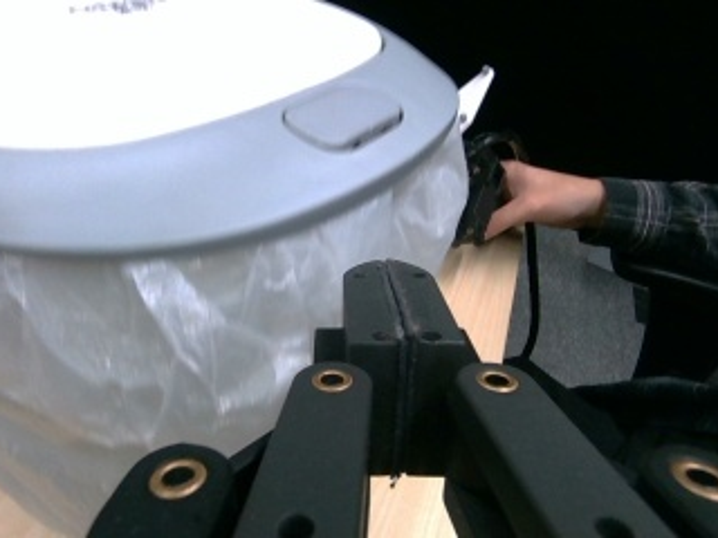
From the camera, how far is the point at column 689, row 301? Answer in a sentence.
In this image, the depth of the point at column 689, row 301 is roughly 19.2 in.
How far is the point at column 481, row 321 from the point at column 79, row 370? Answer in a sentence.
A string stretched from the point at column 481, row 321 to the point at column 79, row 370 would measure 15.0 in.
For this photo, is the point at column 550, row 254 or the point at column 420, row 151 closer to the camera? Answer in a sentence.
Of the point at column 550, row 254 and the point at column 420, row 151, the shallower in depth is the point at column 420, row 151.
